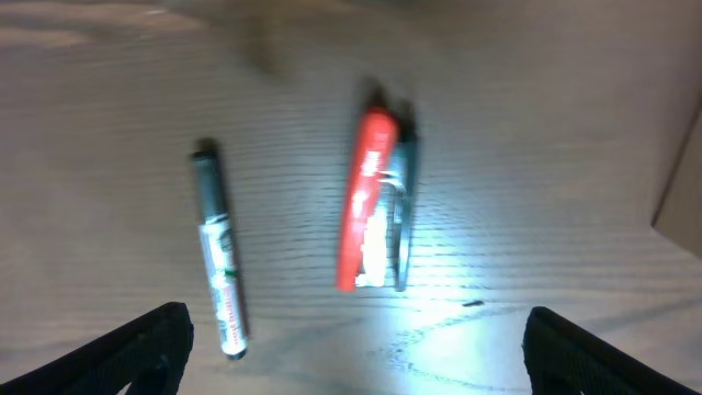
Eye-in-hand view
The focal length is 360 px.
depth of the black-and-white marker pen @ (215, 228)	20 cm
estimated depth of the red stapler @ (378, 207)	19 cm
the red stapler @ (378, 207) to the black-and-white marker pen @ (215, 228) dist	9 cm
